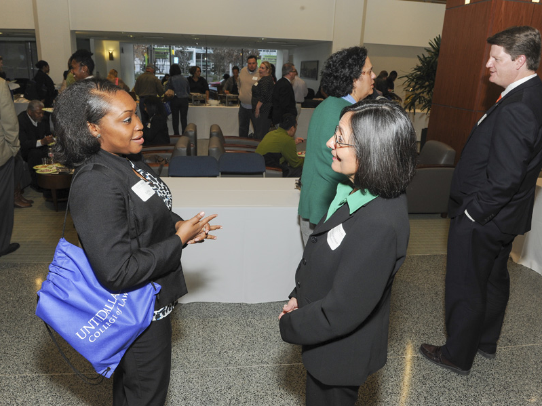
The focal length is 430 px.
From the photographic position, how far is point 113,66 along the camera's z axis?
15.9 meters

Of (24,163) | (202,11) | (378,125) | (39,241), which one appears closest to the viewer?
(378,125)

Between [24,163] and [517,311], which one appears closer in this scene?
[517,311]

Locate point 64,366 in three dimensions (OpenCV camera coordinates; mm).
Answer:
(-1163, 922, 2417)

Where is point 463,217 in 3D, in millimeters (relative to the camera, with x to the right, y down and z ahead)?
(996, 77, 2253)

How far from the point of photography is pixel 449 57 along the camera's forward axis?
4.81 meters

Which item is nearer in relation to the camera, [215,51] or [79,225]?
[79,225]

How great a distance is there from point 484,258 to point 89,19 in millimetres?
10309

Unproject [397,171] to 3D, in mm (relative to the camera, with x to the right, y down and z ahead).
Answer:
(337, -83, 1161)

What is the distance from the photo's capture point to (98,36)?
40.6 feet

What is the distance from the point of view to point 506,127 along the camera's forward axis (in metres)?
2.03

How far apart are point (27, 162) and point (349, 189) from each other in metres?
5.93

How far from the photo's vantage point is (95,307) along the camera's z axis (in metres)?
1.31

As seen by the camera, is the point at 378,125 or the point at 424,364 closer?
the point at 378,125

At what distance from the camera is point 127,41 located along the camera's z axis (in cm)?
1523

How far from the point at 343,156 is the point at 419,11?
453 inches

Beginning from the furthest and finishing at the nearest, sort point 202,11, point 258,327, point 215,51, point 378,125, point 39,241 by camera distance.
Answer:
point 215,51 > point 202,11 > point 39,241 > point 258,327 > point 378,125

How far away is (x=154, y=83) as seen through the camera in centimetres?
891

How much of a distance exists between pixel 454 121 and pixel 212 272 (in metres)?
3.35

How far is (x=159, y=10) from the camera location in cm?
1001

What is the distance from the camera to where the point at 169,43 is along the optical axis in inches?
601

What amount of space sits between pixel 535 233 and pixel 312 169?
262 centimetres

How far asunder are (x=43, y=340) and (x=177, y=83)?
765 centimetres
